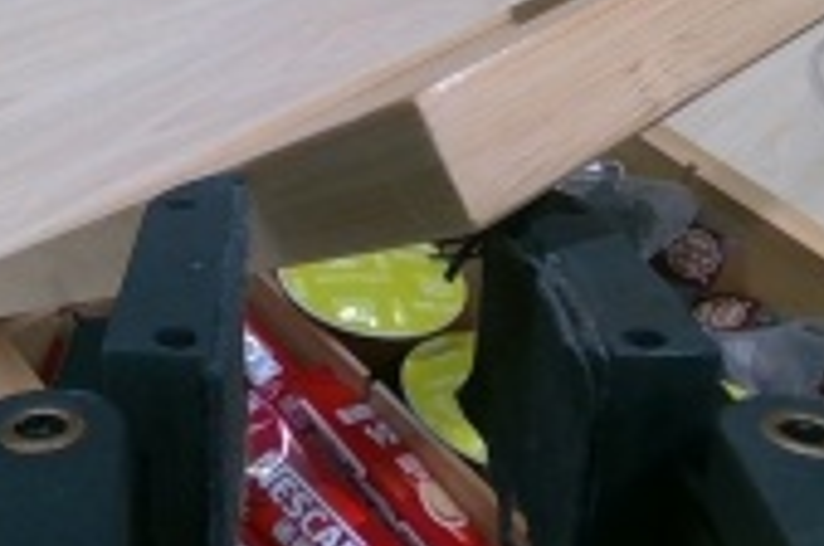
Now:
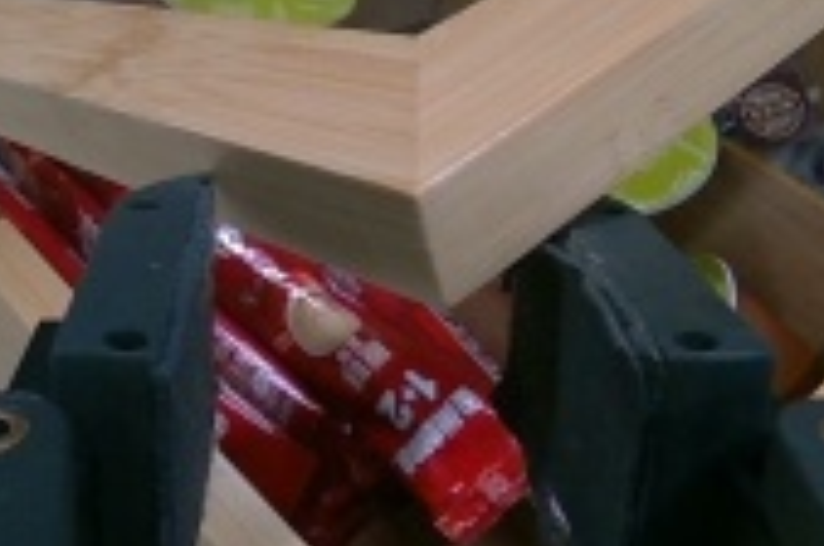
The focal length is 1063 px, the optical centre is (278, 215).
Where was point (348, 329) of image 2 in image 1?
out of view
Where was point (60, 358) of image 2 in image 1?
on the gripper
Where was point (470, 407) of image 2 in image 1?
out of view
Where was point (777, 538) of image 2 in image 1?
on the gripper
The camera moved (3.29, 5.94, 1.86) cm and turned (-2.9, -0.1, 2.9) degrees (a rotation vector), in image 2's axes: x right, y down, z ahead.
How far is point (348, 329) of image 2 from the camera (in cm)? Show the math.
In image 1: out of view, so can't triangulate
Depth by eye ≈ 19.9 cm
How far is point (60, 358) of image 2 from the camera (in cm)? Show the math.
In image 1: it moves with the camera, so can't triangulate
Depth by eye ≈ 7.5 cm
